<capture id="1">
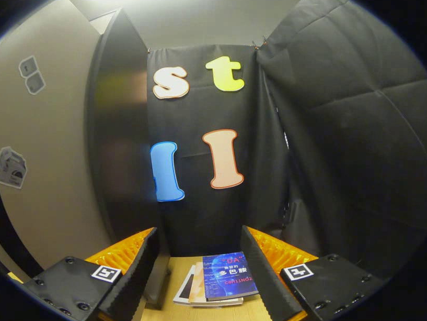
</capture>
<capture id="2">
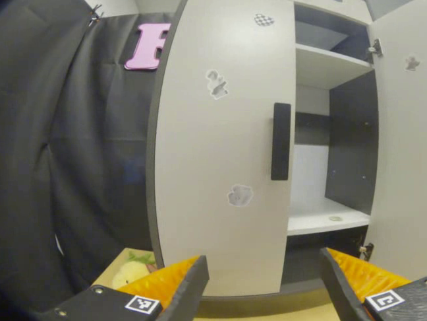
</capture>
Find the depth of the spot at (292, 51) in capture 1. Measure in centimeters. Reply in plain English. Its depth is about 52.6 cm.
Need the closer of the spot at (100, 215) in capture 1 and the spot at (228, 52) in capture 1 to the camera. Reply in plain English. Pretty sure it's the spot at (100, 215) in capture 1.
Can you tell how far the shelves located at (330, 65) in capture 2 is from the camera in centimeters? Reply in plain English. The camera is 42.9 cm from the shelves located at (330, 65) in capture 2.
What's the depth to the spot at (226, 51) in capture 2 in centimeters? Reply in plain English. The spot at (226, 51) in capture 2 sits about 36.4 cm away.
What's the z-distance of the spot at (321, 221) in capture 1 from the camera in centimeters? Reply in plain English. It's roughly 54.4 cm from the lens.
